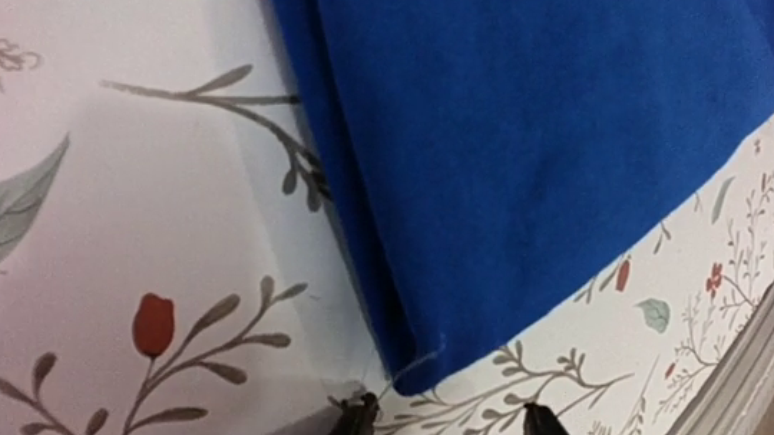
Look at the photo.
Operator: Suppose a toy car drives from the bare floral table cover located at <179, 328> straight to the photo's right side. Does it have to cross the middle of the photo?
Robot: yes
Operator: After exchanging the two side halves of this picture, would the right half contain the part of the blue cloth located at <535, 30>?
Robot: no
